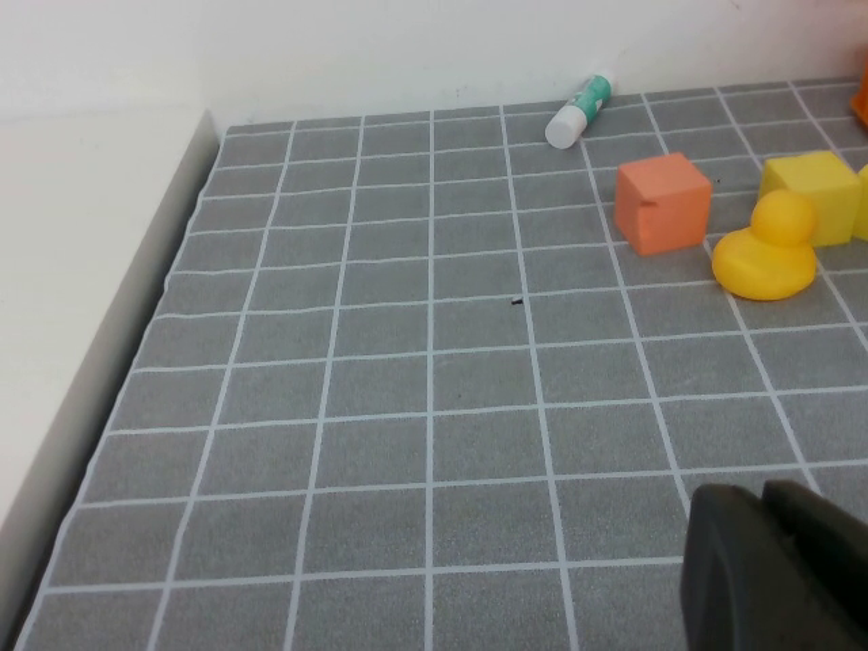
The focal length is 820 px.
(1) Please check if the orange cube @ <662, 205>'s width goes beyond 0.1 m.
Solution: no
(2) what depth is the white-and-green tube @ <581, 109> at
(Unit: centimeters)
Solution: Depth: 57.7 cm.
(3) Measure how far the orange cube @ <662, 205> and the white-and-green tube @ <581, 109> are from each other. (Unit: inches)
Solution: 6.5 in
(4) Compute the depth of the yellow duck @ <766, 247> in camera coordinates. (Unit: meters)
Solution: 0.413 m from the camera.
